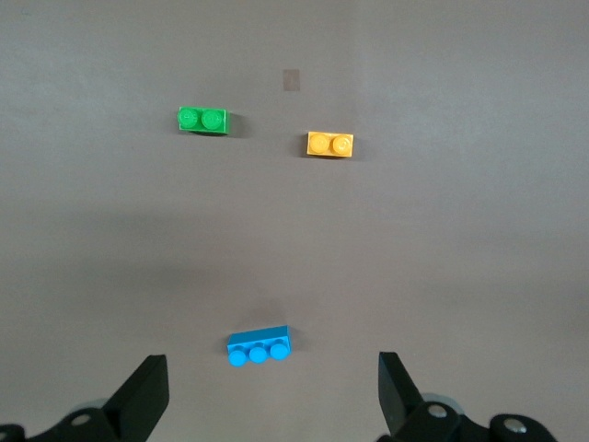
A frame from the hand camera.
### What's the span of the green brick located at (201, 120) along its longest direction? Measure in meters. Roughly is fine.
0.07 m

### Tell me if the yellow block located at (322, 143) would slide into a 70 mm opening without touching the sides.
yes

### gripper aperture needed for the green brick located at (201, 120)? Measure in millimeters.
33 mm

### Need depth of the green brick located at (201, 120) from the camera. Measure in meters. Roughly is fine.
0.48 m

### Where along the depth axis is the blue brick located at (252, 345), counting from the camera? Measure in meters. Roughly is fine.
0.55 m

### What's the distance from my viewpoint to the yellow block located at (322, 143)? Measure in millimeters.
489 mm

